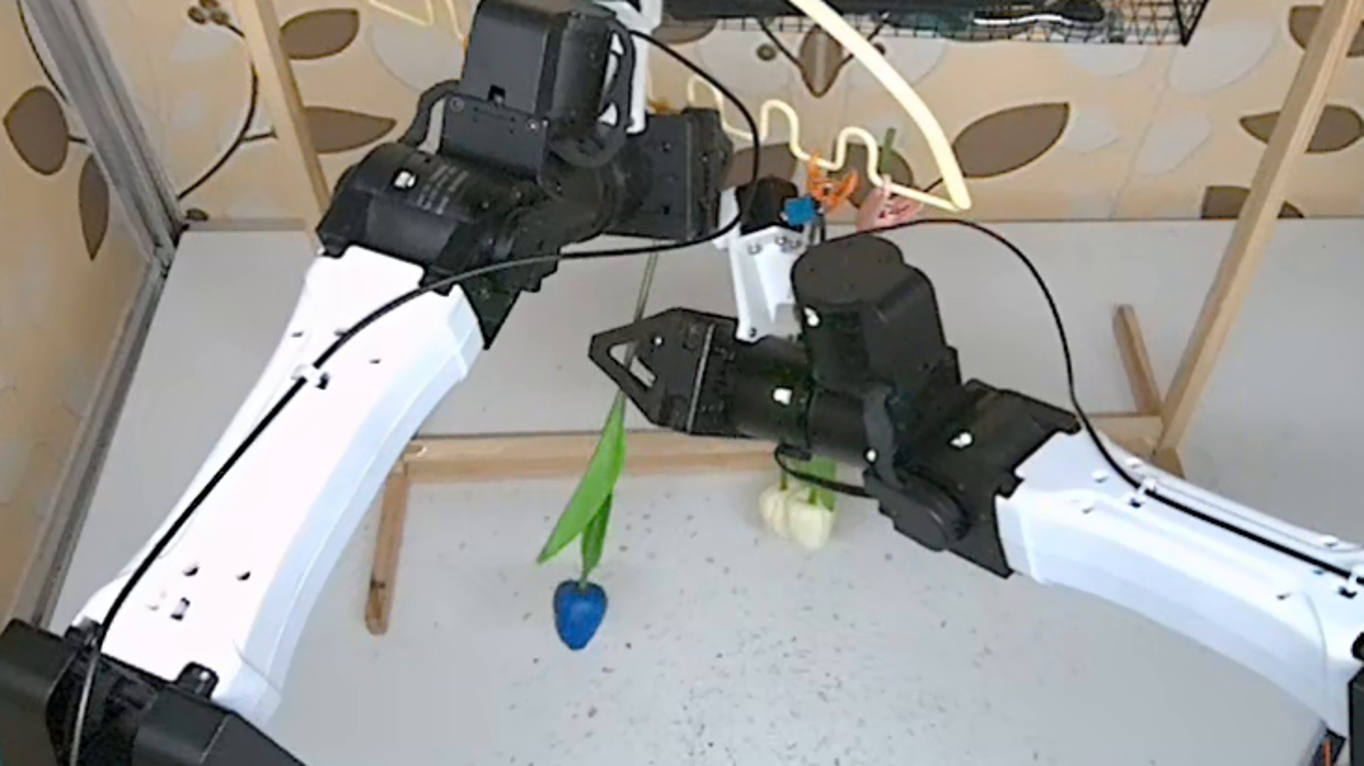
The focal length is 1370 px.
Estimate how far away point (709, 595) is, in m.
1.000
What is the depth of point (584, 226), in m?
0.648
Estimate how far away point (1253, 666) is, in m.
0.557
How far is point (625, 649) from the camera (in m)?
0.974
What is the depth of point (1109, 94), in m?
1.157
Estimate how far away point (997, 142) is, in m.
1.192
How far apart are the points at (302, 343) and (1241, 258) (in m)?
0.619
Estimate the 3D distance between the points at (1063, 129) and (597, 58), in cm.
67.5
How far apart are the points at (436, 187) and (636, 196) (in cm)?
15.5
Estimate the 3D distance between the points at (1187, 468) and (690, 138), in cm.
54.9
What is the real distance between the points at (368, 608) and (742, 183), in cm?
42.9
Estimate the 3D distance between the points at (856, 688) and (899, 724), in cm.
3.7
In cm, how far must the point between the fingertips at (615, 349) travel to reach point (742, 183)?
12.9
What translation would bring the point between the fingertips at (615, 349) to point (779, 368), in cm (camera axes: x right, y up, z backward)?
9.6, -1.1, 9.2
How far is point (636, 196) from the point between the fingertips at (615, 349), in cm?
15.5
